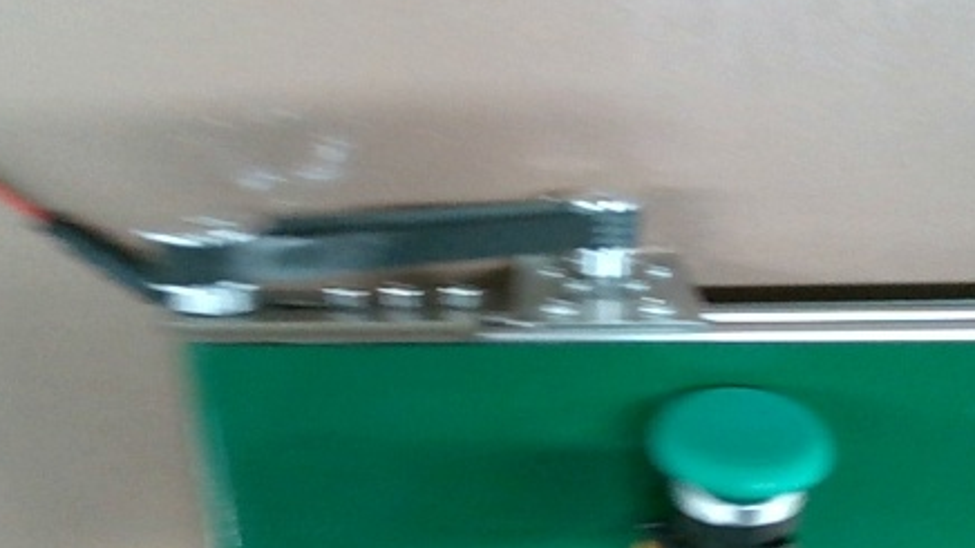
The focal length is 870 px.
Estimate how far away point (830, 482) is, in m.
0.22
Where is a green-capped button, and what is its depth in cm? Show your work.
Location: (748, 443)
Edge pixels: (647, 445), (832, 445)
Size in the image = 832 - 647 = 185 px
Physical size: about 4.6 cm
Distance from the camera = focal length * physical size / size in the image = 870 * 4.6 / 185 = 21.6 cm
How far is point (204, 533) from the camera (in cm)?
31.2
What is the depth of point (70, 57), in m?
0.26
